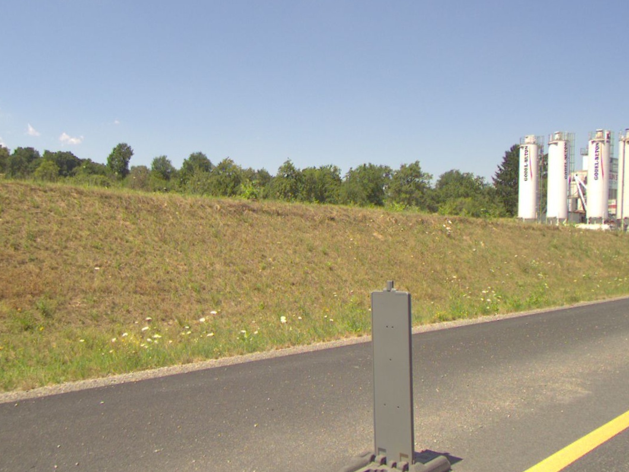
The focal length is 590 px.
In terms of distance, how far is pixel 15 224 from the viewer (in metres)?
11.3

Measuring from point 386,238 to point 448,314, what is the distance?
7.06 metres

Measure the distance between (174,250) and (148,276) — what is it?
1600mm

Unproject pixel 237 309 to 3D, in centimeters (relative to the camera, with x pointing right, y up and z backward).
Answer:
(-171, -154, -1277)

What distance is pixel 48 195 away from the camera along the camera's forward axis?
1285 centimetres

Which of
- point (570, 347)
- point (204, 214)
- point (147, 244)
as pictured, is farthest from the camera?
point (204, 214)

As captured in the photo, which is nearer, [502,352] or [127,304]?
[502,352]

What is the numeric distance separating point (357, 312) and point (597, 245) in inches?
1069

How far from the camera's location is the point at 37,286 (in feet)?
33.3

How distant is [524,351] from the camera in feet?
30.3

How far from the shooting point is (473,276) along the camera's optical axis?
22278 mm

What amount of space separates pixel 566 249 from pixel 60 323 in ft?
95.2

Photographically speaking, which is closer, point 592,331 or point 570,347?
point 570,347

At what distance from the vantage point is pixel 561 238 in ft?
112

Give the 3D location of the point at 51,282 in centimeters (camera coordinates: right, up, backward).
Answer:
(-494, -84, -1047)

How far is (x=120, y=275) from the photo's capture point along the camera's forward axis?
11758 mm

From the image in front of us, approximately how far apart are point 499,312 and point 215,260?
7207 millimetres

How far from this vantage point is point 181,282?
41.7 feet

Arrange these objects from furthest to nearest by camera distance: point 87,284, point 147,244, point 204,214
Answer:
1. point 204,214
2. point 147,244
3. point 87,284

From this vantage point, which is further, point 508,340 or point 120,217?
point 120,217

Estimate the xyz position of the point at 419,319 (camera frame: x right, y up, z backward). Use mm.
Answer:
(2328, -1850, -14068)

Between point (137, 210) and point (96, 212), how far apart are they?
4.25 feet

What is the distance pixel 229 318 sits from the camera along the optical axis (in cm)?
1194
